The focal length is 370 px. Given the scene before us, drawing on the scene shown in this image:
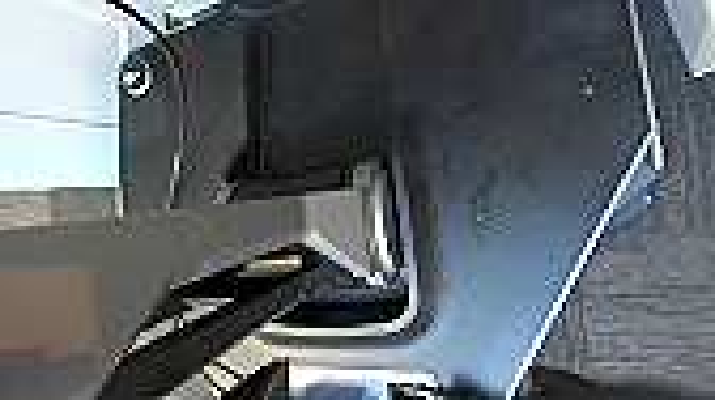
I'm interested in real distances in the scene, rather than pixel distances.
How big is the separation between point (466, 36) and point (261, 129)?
0.897 feet

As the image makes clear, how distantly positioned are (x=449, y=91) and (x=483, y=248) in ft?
0.556

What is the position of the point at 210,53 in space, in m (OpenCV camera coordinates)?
(-0.188, -0.207, 0.509)

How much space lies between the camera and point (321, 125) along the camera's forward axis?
47.4cm

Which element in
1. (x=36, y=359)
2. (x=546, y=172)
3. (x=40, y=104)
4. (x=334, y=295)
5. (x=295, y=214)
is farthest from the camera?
(x=40, y=104)

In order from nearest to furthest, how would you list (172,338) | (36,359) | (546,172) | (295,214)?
(36,359)
(172,338)
(295,214)
(546,172)

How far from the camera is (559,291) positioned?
1.149 ft

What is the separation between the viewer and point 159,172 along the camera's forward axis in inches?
20.71

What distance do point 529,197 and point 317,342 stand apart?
0.278 metres

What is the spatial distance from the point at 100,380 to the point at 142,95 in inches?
20.74

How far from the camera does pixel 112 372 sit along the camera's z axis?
0.392 ft

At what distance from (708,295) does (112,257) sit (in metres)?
0.769

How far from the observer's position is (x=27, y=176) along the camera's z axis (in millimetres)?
509

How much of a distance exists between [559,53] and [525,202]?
0.150 metres

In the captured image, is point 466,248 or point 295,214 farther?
point 466,248

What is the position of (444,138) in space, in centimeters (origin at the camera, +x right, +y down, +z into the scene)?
(10.3, -6.9, 39.5)

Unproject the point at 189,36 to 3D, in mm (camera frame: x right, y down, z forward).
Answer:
(-223, -237, 523)

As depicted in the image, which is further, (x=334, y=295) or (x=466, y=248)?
(x=334, y=295)

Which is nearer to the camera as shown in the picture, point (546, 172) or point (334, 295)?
point (546, 172)

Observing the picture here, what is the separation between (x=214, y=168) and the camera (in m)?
0.493

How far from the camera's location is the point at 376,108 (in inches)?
17.74

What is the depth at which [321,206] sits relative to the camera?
10.39 inches

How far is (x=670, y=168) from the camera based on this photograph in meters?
0.555
